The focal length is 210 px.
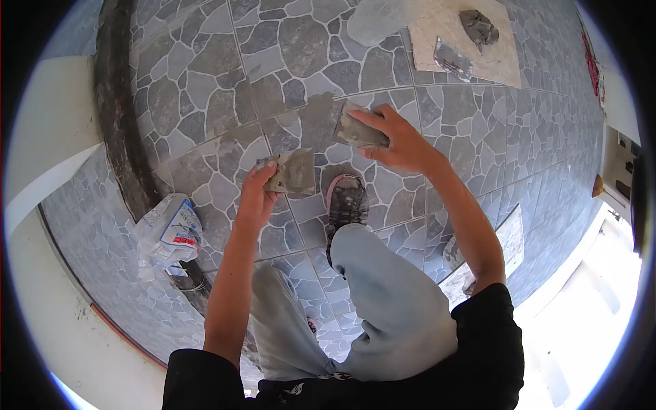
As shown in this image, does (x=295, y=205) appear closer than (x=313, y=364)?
No

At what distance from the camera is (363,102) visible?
469 mm

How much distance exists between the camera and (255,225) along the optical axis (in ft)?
1.261

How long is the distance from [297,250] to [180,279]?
0.464 meters

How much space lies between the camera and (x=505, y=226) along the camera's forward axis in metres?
0.466

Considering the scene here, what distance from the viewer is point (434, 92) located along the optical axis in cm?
46.2

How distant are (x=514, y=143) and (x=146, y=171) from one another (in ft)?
4.234

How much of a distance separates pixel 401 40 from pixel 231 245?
2.024ft

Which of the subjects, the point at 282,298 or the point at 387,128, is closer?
the point at 387,128

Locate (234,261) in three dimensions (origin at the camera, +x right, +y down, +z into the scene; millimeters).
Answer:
(-168, 102, 353)

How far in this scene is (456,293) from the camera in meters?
0.573

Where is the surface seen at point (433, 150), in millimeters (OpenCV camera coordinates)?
(174, -89, 303)

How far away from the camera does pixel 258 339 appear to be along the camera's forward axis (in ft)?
1.450

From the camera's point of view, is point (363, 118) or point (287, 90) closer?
point (363, 118)

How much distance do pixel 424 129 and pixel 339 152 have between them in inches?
9.77

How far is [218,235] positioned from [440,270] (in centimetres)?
86.8

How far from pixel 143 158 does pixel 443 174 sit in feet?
2.443

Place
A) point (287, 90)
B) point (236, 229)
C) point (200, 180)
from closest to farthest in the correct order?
point (236, 229), point (287, 90), point (200, 180)

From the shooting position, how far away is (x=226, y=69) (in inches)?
15.45

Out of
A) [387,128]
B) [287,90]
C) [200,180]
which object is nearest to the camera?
[387,128]

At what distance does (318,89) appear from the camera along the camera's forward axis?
44.4cm

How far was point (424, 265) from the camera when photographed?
0.761 meters

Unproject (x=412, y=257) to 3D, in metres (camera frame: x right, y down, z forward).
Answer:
(0.323, 0.194, 0.730)
